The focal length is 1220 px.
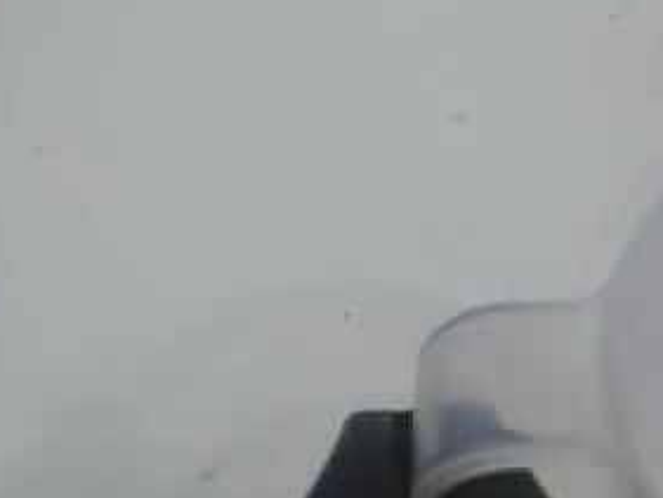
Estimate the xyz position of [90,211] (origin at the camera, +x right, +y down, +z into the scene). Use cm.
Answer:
(-5.1, -0.8, 26.7)

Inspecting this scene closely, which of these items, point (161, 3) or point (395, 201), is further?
point (161, 3)

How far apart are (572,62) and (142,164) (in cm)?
10.1

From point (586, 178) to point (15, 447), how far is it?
4.87 inches

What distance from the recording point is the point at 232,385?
8.89 inches

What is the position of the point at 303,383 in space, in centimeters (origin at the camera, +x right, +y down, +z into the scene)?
(-0.5, 2.4, 22.4)

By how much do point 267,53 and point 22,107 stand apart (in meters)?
0.06

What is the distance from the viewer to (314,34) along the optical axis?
305 mm

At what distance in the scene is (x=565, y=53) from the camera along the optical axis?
0.934 ft

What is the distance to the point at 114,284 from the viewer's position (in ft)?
0.82

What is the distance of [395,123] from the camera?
0.902 feet

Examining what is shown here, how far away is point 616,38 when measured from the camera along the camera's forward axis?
0.28 metres

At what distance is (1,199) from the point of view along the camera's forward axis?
274 millimetres

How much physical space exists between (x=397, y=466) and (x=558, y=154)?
0.543 feet

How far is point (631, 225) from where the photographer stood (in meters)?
0.24

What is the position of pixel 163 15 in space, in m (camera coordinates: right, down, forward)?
(-0.043, -0.061, 0.321)

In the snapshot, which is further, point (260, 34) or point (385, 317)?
point (260, 34)

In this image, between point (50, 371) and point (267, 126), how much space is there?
0.08 meters

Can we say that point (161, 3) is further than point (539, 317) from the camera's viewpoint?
Yes

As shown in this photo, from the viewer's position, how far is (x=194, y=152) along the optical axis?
27.7 centimetres

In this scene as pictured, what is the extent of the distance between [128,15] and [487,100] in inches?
4.07
